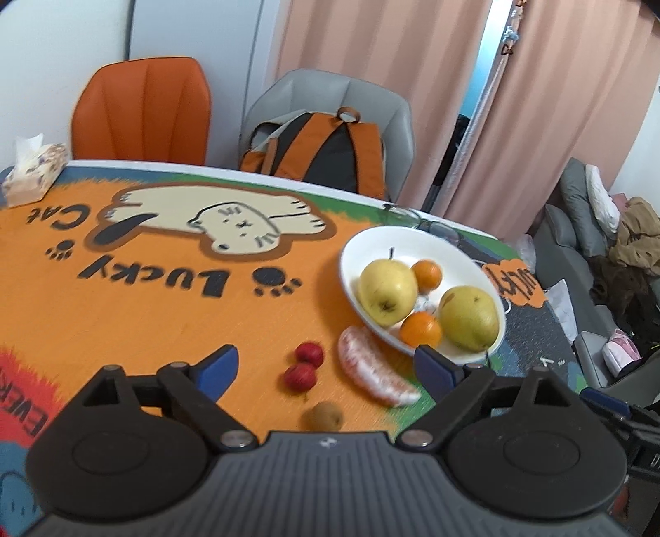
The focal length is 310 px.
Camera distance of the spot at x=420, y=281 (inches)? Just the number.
13.5
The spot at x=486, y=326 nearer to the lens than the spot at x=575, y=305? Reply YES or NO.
YES
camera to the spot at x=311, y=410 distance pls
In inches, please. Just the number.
8.7
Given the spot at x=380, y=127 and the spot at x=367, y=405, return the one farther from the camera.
spot at x=380, y=127
